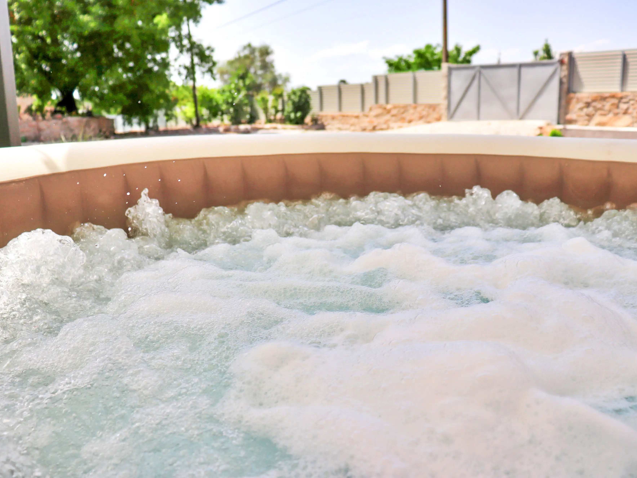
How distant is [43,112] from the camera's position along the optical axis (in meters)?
11.5

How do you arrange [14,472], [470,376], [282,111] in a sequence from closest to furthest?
[14,472] → [470,376] → [282,111]

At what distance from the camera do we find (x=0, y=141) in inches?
86.9

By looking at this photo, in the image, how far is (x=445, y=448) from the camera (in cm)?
82

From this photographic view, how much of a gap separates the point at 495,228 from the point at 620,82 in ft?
37.5

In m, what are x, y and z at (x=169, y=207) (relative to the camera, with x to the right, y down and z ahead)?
(-0.58, -0.12, 2.09)

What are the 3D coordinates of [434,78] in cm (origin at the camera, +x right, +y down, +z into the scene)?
(305, -424, 1416)

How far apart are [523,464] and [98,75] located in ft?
39.0

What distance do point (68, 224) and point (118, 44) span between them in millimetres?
10631

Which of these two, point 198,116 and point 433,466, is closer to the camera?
point 433,466

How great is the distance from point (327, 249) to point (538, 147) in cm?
102

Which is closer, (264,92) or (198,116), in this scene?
(198,116)

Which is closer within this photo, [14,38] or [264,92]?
[14,38]

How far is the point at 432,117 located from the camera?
556 inches

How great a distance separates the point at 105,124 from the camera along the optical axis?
1140 centimetres

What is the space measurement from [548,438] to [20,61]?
12.1m

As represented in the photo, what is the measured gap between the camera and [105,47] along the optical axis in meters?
11.0

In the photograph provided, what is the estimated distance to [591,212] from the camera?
2.08 m

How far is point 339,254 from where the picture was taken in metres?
1.76

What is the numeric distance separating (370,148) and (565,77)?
11.3 metres

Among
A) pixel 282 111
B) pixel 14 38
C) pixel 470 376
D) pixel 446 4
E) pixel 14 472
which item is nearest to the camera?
pixel 14 472

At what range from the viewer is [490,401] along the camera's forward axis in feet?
2.97

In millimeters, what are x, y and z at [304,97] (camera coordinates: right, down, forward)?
(-437, -4385, 16654)
